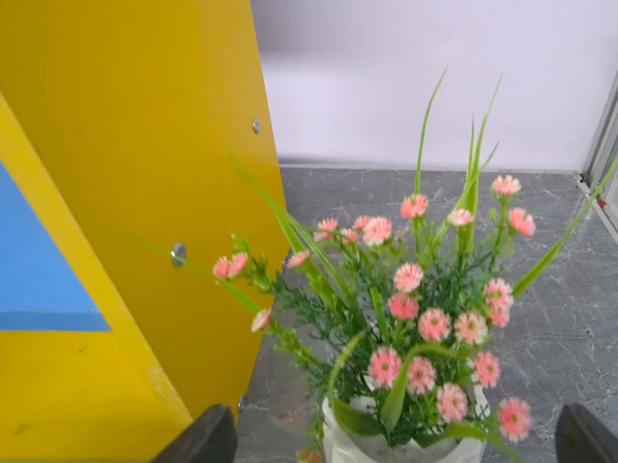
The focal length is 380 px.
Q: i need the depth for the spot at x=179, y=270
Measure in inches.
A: I'd estimate 8 in.
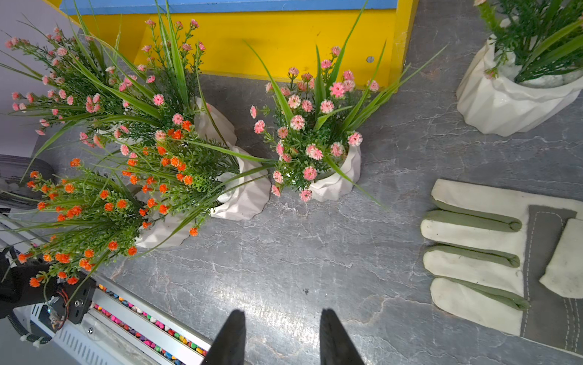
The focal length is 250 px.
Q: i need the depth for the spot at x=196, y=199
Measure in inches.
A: I'd estimate 10 in.
